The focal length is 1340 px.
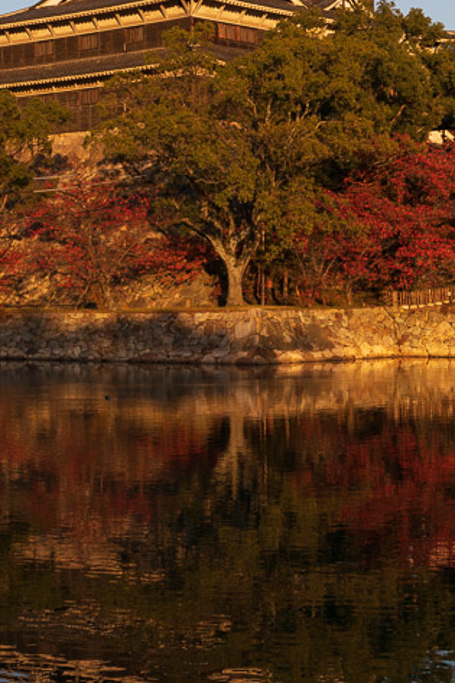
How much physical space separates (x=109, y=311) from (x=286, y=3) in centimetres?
2068

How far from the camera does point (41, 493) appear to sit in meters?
16.9

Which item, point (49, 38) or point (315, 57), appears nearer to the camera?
point (315, 57)

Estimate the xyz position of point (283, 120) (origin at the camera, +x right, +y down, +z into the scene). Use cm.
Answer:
(181, -711, 4296)

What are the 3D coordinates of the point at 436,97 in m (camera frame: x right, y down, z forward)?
(7.58, -8.84, 48.31)

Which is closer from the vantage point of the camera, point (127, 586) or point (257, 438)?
point (127, 586)

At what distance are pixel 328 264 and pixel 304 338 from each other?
4836 millimetres

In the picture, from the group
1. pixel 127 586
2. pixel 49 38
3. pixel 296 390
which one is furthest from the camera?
pixel 49 38

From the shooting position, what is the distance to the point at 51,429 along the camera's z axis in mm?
23731

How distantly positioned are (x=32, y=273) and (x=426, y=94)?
15.8 metres

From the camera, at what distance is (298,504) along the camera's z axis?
52.6ft

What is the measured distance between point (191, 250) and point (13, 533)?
33903 millimetres

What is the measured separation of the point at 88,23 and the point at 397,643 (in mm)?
53054

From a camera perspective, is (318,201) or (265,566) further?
(318,201)

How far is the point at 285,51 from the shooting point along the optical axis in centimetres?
4170

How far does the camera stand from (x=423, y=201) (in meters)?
45.4

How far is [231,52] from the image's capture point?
55049 mm

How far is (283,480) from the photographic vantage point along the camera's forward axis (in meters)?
17.9

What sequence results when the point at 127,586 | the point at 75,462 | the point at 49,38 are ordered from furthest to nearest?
the point at 49,38
the point at 75,462
the point at 127,586

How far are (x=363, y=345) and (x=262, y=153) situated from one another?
7043 mm

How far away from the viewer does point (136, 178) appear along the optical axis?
51618mm

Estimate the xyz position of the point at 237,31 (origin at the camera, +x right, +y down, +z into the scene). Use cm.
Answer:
(43, -1322, 5664)

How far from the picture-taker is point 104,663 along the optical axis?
9541 mm
